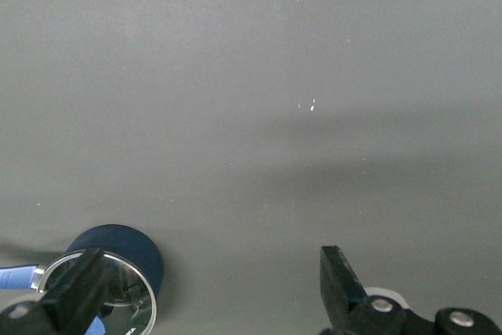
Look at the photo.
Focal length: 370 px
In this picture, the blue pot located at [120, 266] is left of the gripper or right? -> left
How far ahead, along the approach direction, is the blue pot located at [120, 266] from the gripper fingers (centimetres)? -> 35.0
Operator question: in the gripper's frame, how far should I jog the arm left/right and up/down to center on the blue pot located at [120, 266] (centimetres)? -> left: 15.8, then down: 16.2
